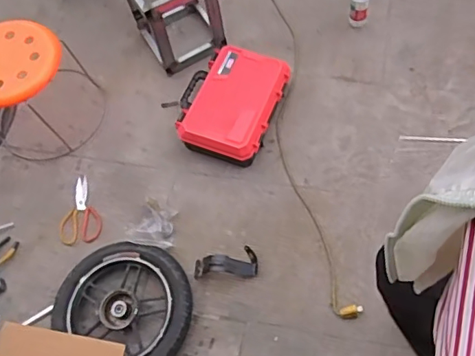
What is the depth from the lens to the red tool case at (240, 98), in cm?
158.7
